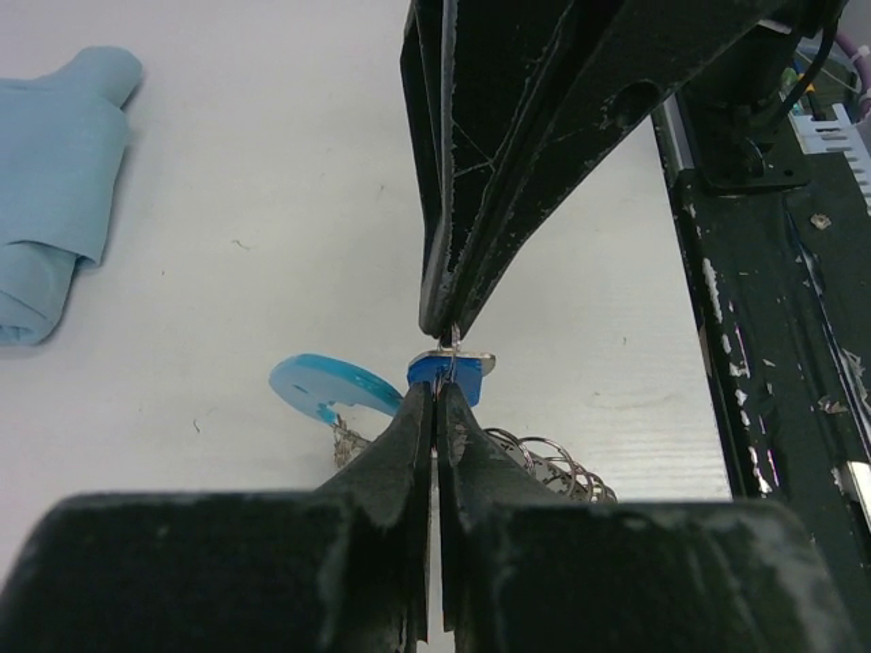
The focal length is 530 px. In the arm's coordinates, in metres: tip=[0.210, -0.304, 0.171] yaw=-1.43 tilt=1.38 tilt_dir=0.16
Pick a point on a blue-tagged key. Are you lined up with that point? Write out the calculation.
Blue-tagged key: at (430, 367)
Spot straight below the gripper: (479, 500)
Offset right in the picture ≈ -0.001 m
Offset up in the picture ≈ 0.006 m
Picture right, in the arm's axes = (cos(yaw), sin(yaw)) = (cos(-1.43), sin(-1.43)) = (0.140, -0.990)
Picture up, in the arm's axes = (-sin(yaw), cos(yaw)) = (0.990, 0.140)
Move = offset right · picture right + offset up · picture up = -0.001 · (0.140, -0.990) + 0.006 · (0.990, 0.140) = (0.006, 0.002) m
Goal = tip + move = (0.210, -0.304) + (0.006, 0.002) = (0.216, -0.302) m
Distance to move = √(0.006² + 0.002²) = 0.006 m
Lined up (within 0.02 m)? 0.006 < 0.02, so yes
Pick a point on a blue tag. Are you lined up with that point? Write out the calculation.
Blue tag: at (313, 381)
Spot straight below the gripper: (479, 500)
Offset right in the picture ≈ -0.047 m
Offset up in the picture ≈ 0.018 m
Picture right, in the arm's axes = (cos(yaw), sin(yaw)) = (cos(-1.43), sin(-1.43)) = (0.140, -0.990)
Picture up, in the arm's axes = (-sin(yaw), cos(yaw)) = (0.990, 0.140)
Move = offset right · picture right + offset up · picture up = -0.047 · (0.140, -0.990) + 0.018 · (0.990, 0.140) = (0.011, 0.049) m
Goal = tip + move = (0.210, -0.304) + (0.011, 0.049) = (0.221, -0.255) m
Distance to move = √(0.011² + 0.049²) = 0.050 m
Lined up (within 0.02 m)? 0.050 ≥ 0.02, so no
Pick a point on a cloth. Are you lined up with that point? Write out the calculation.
Cloth: at (61, 119)
Spot straight below the gripper: (479, 500)
Offset right in the picture ≈ -0.294 m
Offset up in the picture ≈ 0.271 m
Picture right, in the arm's axes = (cos(yaw), sin(yaw)) = (cos(-1.43), sin(-1.43)) = (0.140, -0.990)
Picture up, in the arm's axes = (-sin(yaw), cos(yaw)) = (0.990, 0.140)
Move = offset right · picture right + offset up · picture up = -0.294 · (0.140, -0.990) + 0.271 · (0.990, 0.140) = (0.227, 0.329) m
Goal = tip + move = (0.210, -0.304) + (0.227, 0.329) = (0.437, 0.025) m
Distance to move = √(0.227² + 0.329²) = 0.400 m
Lined up (within 0.02 m)? 0.400 ≥ 0.02, so no
